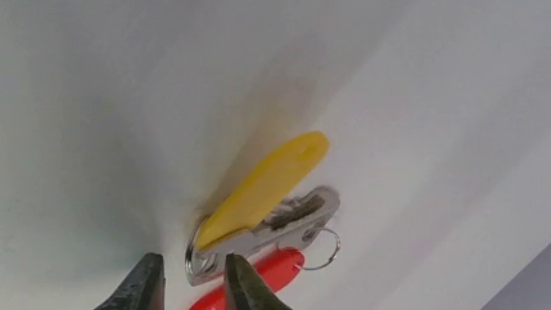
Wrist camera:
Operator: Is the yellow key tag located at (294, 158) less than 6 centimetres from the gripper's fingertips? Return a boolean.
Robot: true
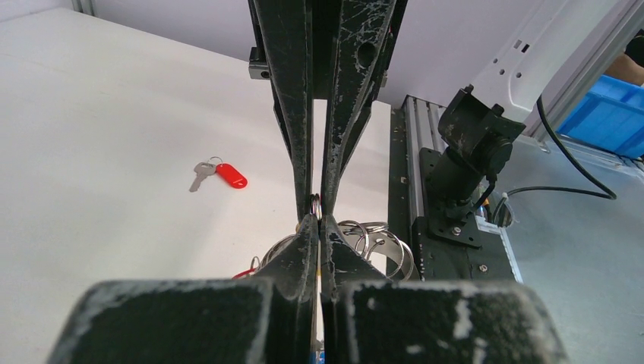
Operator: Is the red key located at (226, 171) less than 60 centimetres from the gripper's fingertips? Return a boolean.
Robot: true
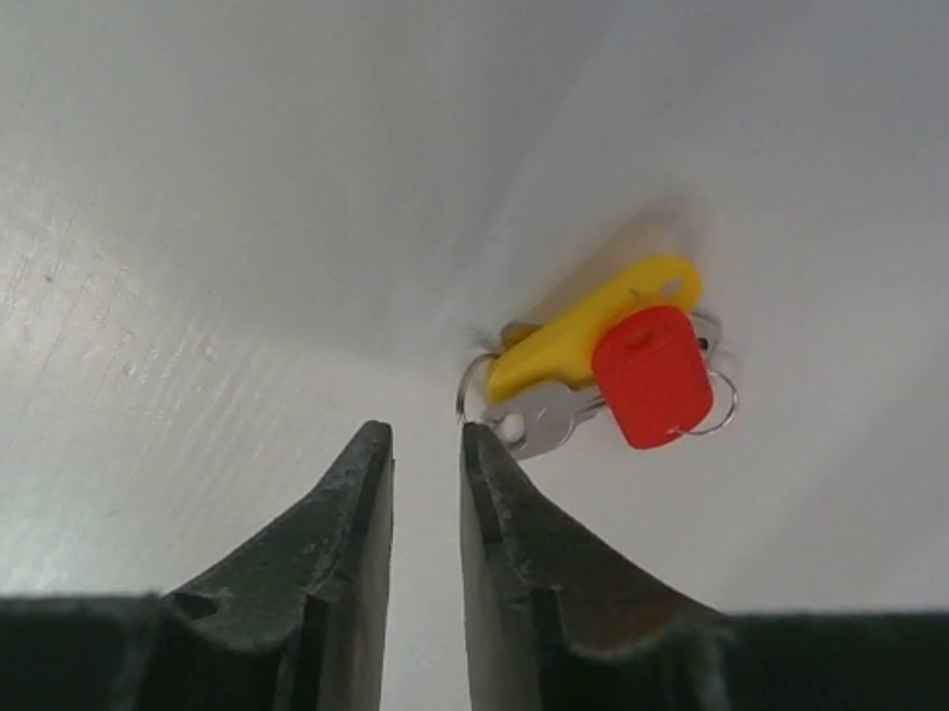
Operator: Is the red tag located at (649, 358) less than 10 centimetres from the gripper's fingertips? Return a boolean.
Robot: true
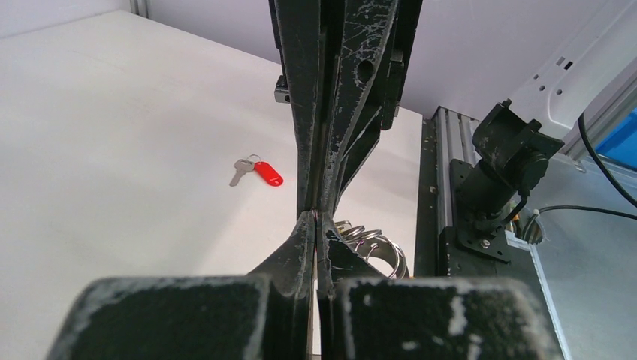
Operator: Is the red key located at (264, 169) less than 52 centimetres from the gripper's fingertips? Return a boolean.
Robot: true
